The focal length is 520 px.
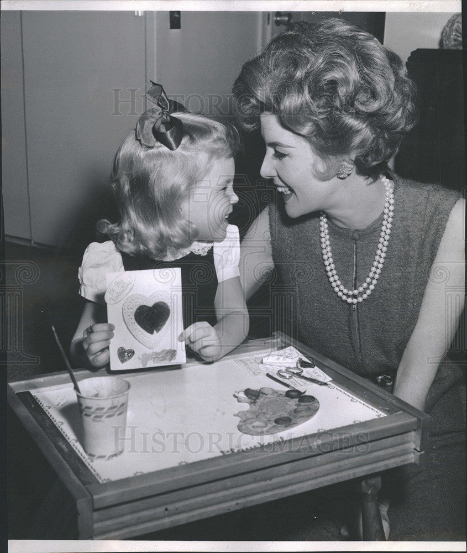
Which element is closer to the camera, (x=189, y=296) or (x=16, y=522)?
(x=16, y=522)

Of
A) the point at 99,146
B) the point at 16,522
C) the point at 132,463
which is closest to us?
the point at 132,463

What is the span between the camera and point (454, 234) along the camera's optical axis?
1.07 metres

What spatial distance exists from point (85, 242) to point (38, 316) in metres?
0.21

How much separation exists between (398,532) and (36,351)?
87cm

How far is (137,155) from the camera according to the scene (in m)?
1.11

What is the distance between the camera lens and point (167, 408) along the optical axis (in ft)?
2.83

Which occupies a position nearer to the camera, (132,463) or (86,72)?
(132,463)

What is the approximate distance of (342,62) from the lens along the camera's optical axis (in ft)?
3.32

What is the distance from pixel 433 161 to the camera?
3.77 feet

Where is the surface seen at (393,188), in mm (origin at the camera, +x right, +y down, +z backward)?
(350, -193, -1137)

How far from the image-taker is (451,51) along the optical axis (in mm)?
1090

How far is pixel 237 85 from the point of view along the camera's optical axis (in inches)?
43.5

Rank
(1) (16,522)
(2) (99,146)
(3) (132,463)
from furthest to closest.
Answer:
(2) (99,146), (1) (16,522), (3) (132,463)

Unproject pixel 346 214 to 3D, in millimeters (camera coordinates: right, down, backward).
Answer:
(253, -140, -1169)

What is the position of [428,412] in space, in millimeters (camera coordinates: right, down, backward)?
(425, 296, -1134)

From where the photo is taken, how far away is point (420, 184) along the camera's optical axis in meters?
1.12

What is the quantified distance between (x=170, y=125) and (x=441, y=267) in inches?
24.7

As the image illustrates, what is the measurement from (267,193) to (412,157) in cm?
35

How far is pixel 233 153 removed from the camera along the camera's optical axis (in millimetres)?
1160

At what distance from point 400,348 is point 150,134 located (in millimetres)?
697

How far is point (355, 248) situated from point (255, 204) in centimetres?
30

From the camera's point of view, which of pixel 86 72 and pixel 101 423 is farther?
pixel 86 72
